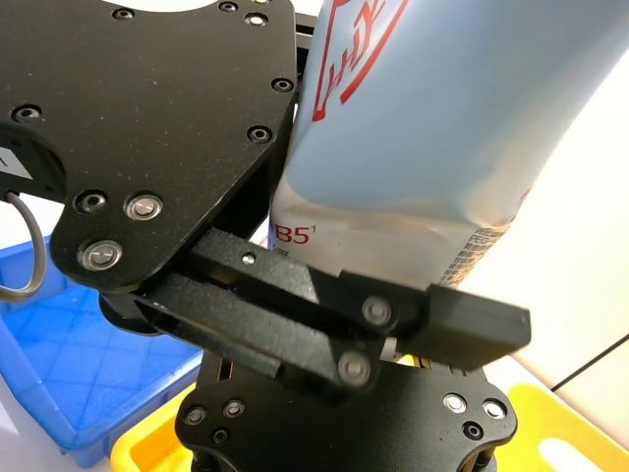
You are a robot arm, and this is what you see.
(1) Find the distance between the spot at pixel (28, 78) and the pouch located at (442, 118). I need it in mm.
Solution: Somewhere around 73 mm.
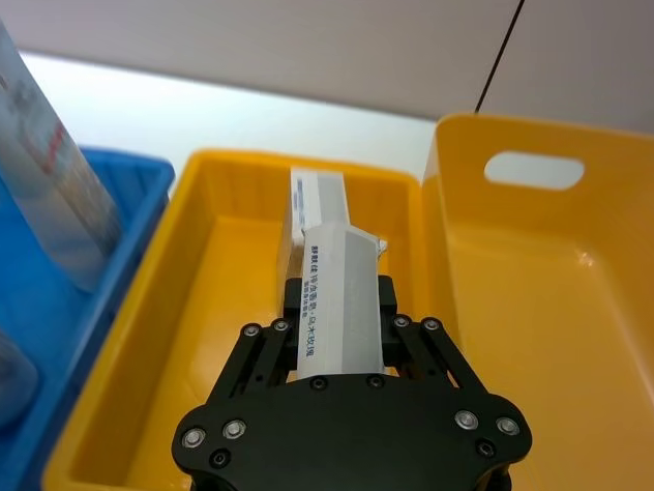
(2) Find the distance between the held carton located at (336, 265) and the spot at pixel (601, 355). I need it in mm.
Solution: Somewhere around 288 mm.
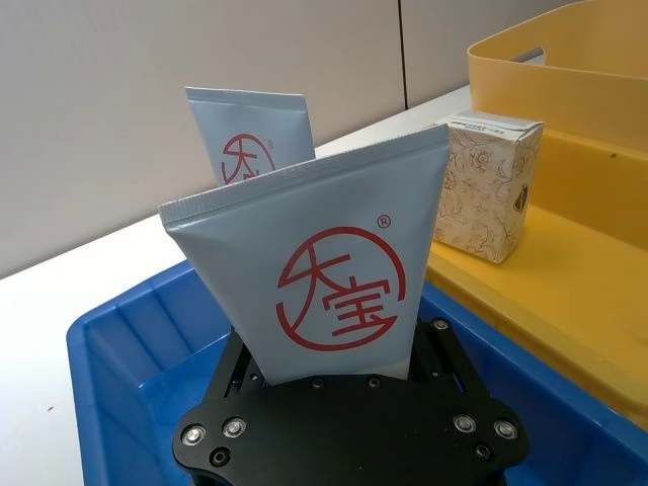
(3) Find the distance between the red circle logo located at (324, 273) and the slim blue-white tube located at (247, 132). I need it in mm.
Solution: Somewhere around 99 mm.
